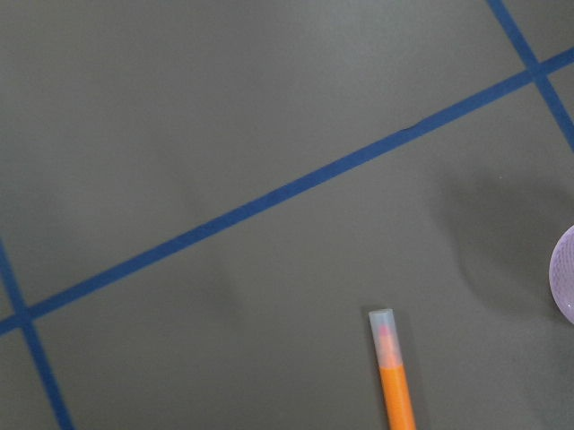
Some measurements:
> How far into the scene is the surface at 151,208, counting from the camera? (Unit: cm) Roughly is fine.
30 cm.
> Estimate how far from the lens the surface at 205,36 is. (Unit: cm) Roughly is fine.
31 cm.
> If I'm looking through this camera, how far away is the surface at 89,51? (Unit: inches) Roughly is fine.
12 in.
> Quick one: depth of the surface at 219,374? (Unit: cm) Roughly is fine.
29 cm.
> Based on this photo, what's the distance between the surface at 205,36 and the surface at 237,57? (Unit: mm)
29 mm.
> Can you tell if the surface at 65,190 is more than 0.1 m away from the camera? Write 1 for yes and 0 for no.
1
